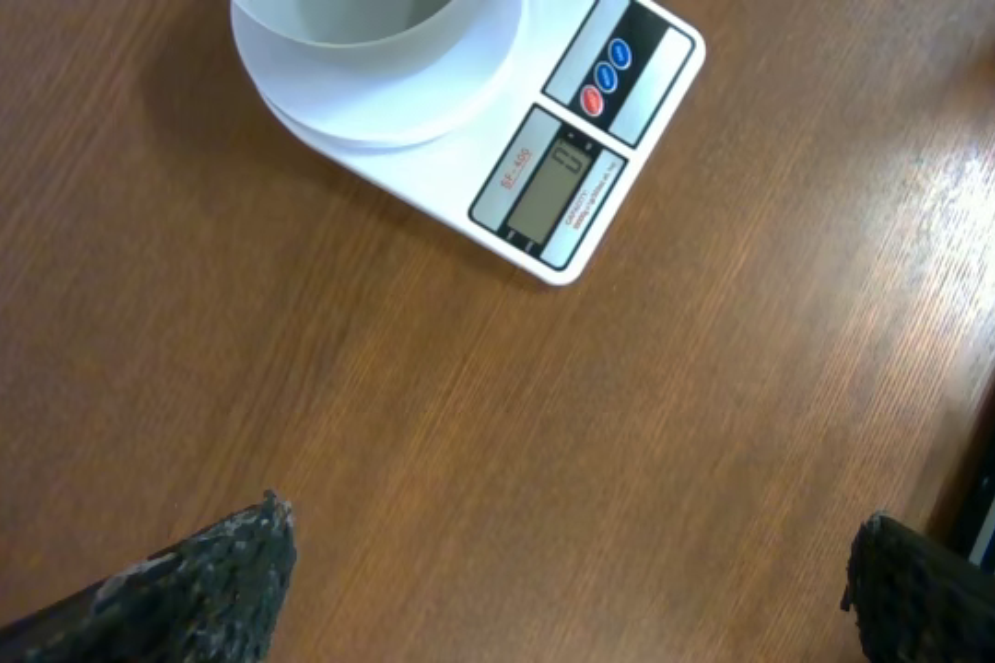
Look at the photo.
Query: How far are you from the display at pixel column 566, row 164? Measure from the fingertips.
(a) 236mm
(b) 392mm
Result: (a) 236mm
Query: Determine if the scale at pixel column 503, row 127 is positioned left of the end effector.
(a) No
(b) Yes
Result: (b) Yes
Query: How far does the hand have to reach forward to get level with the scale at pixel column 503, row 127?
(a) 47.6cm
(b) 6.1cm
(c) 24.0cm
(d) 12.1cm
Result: (c) 24.0cm
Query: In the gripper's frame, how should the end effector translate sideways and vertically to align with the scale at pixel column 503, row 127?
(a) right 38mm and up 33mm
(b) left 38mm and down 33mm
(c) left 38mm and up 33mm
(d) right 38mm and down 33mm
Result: (c) left 38mm and up 33mm
